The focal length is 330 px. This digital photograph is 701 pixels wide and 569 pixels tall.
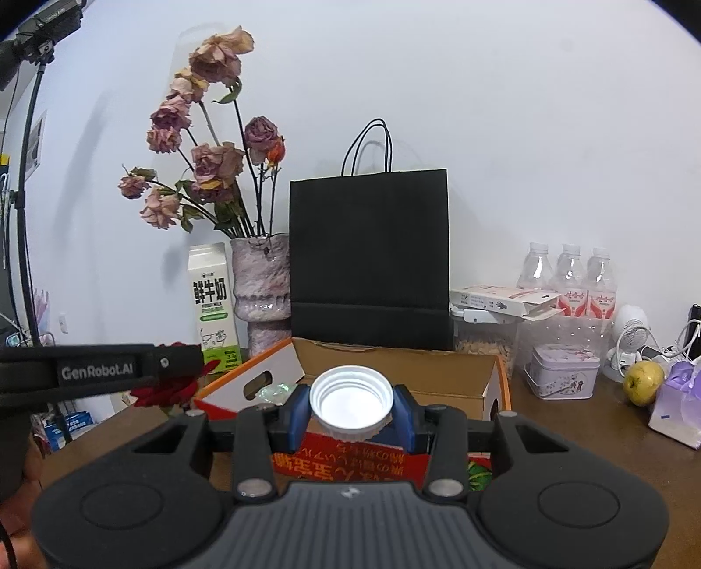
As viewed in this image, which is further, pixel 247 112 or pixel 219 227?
pixel 247 112

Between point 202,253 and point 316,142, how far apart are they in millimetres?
304

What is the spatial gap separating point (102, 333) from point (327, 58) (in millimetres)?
1164

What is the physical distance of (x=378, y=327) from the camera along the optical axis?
1.638ft

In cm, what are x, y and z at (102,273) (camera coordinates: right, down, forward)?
(-87.0, -14.5, 88.4)

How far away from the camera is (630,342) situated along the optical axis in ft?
1.347

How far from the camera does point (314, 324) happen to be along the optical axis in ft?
1.751

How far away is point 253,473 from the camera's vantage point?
0.061 m

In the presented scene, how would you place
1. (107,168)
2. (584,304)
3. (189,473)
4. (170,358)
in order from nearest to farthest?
(189,473)
(170,358)
(584,304)
(107,168)

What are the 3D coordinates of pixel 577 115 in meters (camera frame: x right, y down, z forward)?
(0.410, -0.364, 0.401)

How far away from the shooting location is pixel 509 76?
0.423m

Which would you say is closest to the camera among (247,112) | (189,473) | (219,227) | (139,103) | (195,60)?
(189,473)

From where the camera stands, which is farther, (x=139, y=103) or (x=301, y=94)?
(x=139, y=103)

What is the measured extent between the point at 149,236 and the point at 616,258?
110.9 centimetres

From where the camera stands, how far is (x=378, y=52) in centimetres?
48.1

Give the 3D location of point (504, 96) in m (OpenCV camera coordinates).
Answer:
(0.272, -0.394, 0.440)

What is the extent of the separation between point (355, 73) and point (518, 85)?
31.1 centimetres

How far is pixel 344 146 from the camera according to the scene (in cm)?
55.7

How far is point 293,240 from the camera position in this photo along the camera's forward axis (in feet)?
1.690

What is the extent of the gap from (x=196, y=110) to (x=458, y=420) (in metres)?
0.872

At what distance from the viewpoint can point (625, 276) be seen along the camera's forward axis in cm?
44.6

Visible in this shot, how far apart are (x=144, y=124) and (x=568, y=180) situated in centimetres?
106.9

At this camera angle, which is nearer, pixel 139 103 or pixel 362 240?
pixel 362 240
